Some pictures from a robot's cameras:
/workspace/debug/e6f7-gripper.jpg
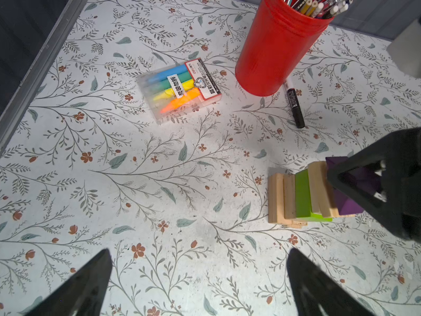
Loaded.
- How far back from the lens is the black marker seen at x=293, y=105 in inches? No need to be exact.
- ~15 inches
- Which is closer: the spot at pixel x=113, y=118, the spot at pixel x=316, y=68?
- the spot at pixel x=113, y=118
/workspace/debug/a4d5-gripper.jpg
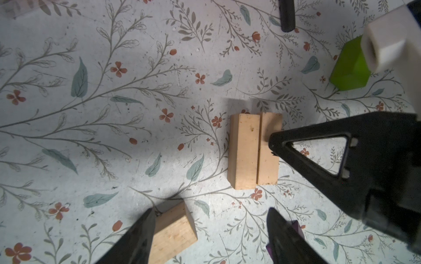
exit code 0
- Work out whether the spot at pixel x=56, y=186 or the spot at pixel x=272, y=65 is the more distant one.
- the spot at pixel x=272, y=65
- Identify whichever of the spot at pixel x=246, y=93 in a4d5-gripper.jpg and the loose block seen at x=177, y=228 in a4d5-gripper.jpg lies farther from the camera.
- the spot at pixel x=246, y=93 in a4d5-gripper.jpg
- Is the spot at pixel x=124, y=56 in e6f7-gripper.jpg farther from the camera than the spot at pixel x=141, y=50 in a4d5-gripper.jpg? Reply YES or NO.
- YES
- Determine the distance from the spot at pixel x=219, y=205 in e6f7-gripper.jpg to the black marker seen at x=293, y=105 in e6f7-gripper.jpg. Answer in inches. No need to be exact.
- ~10 inches
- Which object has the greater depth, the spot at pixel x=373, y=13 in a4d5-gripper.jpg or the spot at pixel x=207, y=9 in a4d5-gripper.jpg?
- the spot at pixel x=373, y=13 in a4d5-gripper.jpg
